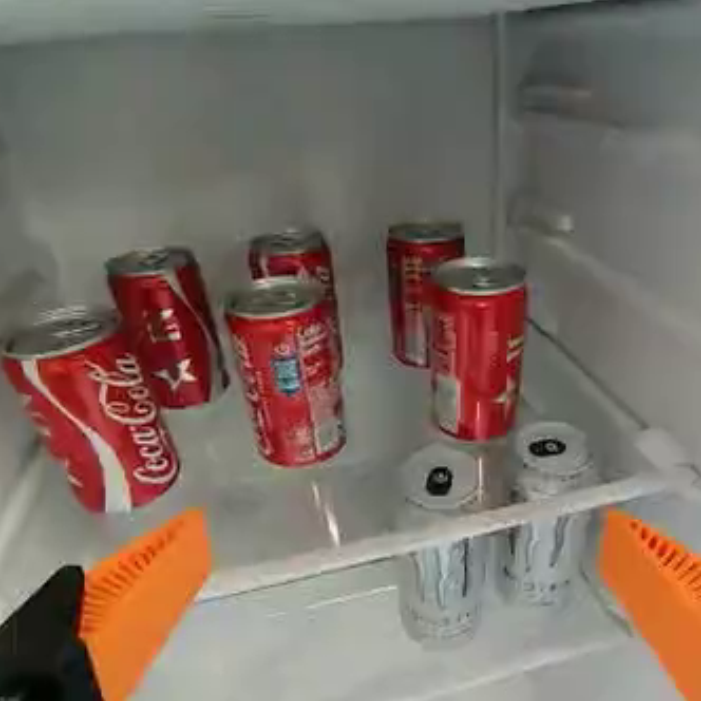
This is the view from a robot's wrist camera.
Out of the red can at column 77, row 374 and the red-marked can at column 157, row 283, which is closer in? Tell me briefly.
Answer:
It looks like the red can is nearer.
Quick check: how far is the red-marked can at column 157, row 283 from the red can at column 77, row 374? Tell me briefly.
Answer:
Estimated: 9.9 centimeters.
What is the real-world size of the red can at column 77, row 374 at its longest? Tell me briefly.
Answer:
Best guess, 11.0 centimeters.
